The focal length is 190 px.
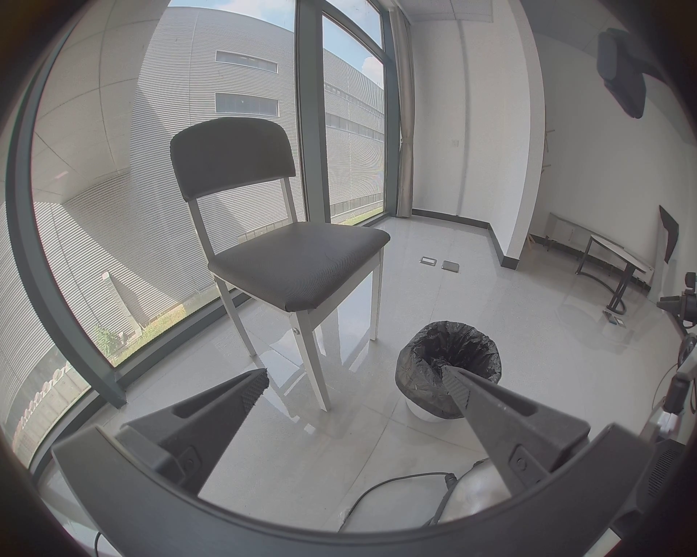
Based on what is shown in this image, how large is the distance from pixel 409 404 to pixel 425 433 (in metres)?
0.10

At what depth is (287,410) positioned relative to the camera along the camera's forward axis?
517mm

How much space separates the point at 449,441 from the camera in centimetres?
40.4

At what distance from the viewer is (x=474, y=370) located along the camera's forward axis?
0.44m

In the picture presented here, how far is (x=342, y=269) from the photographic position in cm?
40.3

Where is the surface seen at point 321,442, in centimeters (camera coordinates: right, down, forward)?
(-7.8, 47.0, 43.2)

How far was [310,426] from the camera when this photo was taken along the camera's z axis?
474 mm

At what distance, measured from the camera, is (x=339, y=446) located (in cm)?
42.2

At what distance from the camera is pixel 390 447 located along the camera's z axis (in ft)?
1.36

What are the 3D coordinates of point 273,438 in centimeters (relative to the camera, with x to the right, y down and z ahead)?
(-22.5, 47.3, 43.2)

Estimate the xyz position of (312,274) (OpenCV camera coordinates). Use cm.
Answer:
(-7.1, -0.9, 36.7)

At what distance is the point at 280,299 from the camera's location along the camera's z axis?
30.2cm

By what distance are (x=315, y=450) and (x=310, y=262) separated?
20.45 inches

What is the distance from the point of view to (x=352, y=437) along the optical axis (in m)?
0.45

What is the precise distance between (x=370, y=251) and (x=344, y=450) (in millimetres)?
565

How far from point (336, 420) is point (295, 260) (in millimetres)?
488
